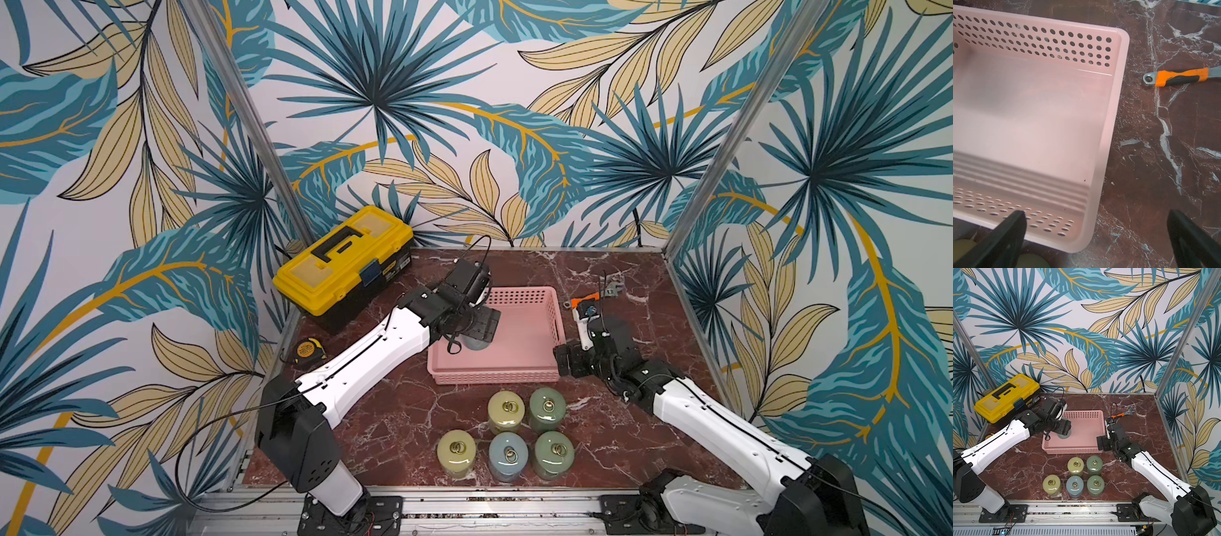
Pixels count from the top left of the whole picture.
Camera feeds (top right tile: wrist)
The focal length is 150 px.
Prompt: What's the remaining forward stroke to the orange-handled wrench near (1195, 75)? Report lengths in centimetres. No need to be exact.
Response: 22 cm

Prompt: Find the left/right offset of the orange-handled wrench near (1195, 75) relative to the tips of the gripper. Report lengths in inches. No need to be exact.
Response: right by 7 in

